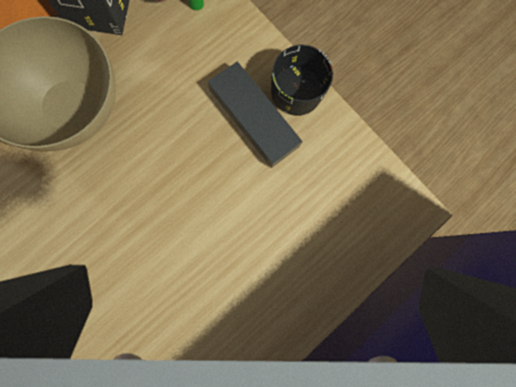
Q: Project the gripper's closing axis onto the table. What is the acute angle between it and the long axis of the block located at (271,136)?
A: 51°.
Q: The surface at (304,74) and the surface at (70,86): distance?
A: 0.283 meters.
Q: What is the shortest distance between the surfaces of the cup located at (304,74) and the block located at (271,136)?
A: 0.009 meters.
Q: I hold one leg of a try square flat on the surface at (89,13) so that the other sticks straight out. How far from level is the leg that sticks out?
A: 0°.
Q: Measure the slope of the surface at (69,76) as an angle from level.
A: 33°.
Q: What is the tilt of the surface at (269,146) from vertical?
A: 89°.
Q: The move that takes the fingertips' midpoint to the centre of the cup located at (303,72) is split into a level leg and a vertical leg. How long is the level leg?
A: 0.216 meters.
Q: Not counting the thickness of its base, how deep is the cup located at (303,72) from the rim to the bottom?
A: 0.045 meters.
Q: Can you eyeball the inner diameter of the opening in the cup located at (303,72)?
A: 0.065 meters.
